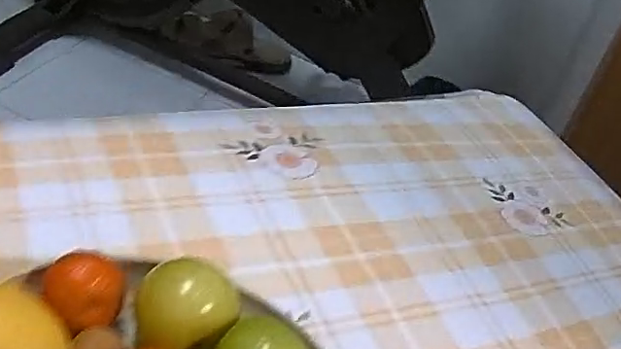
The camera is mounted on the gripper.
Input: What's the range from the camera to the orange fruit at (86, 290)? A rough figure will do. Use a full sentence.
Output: The orange fruit at (86, 290) sits 31 cm from the camera.
